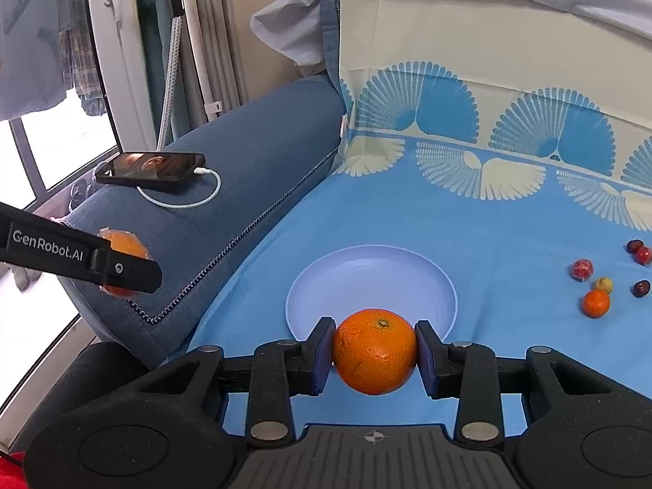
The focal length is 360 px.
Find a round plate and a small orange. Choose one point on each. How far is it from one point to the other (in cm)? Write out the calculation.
Round plate: pixel (350, 280), depth ~ 47.0 cm
Small orange: pixel (597, 299), depth ~ 39.0 cm
Offset in the image plane ~ 31.8 cm
Depth offset = 47.0 - 39.0 = 8.0 cm
Straight-line distance = sqrt(offset in the image plane**2 + depth offset**2) = sqrt(31.8**2 + 8.0**2) = 32.8 cm
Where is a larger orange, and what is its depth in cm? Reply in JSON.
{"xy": [374, 344], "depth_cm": 12.3}
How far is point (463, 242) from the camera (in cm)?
53.7
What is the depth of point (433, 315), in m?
0.415
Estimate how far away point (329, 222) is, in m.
0.589
